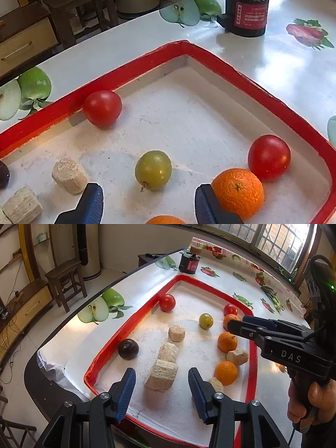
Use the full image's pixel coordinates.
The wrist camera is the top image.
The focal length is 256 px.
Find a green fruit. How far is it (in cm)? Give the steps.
Location: (153, 171)
Opposite edges: (142, 186), (165, 152)
Size in the image = sqrt((165 - 142)^2 + (186 - 152)^2) = 41 px
Physical size: about 2.8 cm
Depth = focal length * physical size / size in the image = 256 * 2.8 / 41 = 17.5 cm
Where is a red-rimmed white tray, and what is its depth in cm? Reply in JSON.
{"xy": [335, 171], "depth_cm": 14.9}
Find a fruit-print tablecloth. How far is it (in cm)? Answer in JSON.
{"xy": [327, 72], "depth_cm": 24.2}
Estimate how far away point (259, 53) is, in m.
0.28
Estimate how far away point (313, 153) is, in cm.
16.8
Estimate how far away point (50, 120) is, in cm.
22.1
